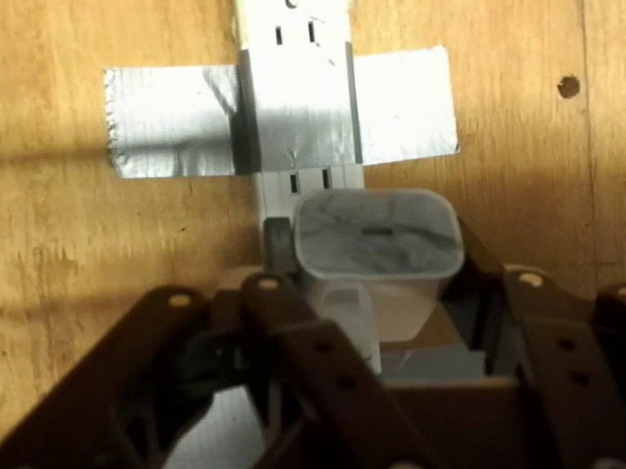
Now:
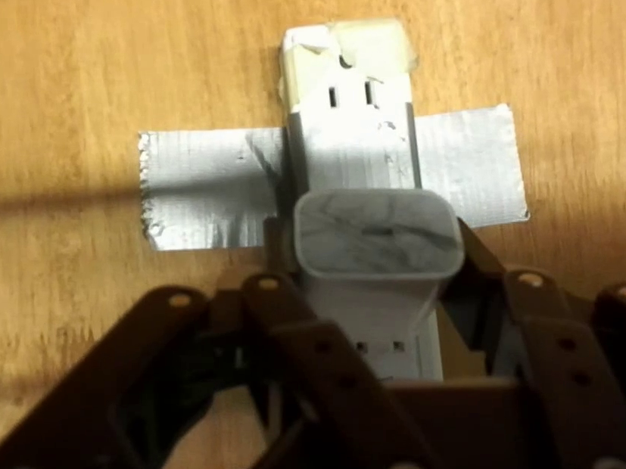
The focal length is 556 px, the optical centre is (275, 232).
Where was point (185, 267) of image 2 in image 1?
[149, 193]
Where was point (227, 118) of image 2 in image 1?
[186, 56]
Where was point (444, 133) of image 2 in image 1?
[384, 71]
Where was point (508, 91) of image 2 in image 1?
[444, 33]
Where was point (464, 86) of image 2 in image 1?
[404, 28]
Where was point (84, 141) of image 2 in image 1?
[53, 75]
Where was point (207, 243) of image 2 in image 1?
[169, 172]
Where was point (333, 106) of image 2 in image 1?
[279, 43]
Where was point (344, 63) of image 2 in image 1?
[289, 4]
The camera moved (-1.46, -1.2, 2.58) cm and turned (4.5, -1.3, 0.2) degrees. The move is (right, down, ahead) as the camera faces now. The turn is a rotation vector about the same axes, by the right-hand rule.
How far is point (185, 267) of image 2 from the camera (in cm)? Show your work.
Match in image 1: (149, 193)
Lens distortion: small
With the camera's turn undone = (149, 193) rotated by (-4.5, 1.3, -0.2) degrees = (162, 237)
Shift in y = 237 − 267 = -30 px
Pixels from centre = 237 − 232 = 5 px
Depth = (focal length × move down − pixels from centre × move ahead) ÷ shift = (556 × (-1.2) − 5 × 2.58) ÷ (-30) = (-667.2 − 12.9) ÷ (-30) = -680.1 ÷ (-30) = 22.7 cm
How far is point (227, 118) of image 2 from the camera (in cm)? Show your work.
Match in image 1: (186, 56)
Lens distortion: small
With the camera's turn undone = (186, 56) rotated by (-4.5, 1.3, -0.2) degrees = (200, 104)
Shift in x = 200 − 227 = -27 px
Pixels from centre = 200 − 275 = -75 px
Depth = (focal length × move right − pixels from centre × move ahead) ÷ shift = (556 × (-1.46) − (-75) × 2.58) ÷ (-27) = (-811.76 − (-193.5)) ÷ (-27) = -618.26 ÷ (-27) = 22.9 cm
